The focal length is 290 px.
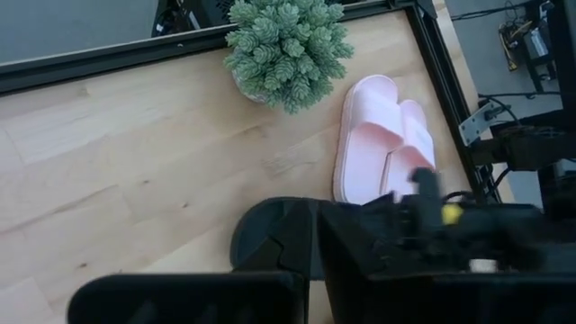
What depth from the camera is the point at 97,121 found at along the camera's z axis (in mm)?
305

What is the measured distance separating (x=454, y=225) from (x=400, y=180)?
0.738 ft

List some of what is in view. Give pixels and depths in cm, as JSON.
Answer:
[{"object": "plant", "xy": [286, 45], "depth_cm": 29.8}, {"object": "black sandal", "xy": [251, 228], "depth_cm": 36.9}]

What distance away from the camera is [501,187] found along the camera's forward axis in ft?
2.428

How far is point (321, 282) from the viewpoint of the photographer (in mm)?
427

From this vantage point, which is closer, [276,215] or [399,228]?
[399,228]

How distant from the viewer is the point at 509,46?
3.273 meters

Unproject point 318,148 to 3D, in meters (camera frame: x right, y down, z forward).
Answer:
(0.044, -0.025, 0.458)

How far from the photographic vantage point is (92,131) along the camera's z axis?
301 mm

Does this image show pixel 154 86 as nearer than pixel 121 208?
No

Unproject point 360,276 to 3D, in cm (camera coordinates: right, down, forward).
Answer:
(1.5, 2.4, 6.2)

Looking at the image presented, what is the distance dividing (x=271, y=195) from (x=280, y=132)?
93 mm

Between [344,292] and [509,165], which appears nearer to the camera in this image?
[344,292]

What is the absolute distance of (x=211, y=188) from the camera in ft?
1.186

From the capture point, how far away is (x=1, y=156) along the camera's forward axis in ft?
0.860

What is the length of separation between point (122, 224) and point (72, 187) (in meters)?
0.060

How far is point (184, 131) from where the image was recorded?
35.2 centimetres

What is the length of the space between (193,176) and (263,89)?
5.27 inches
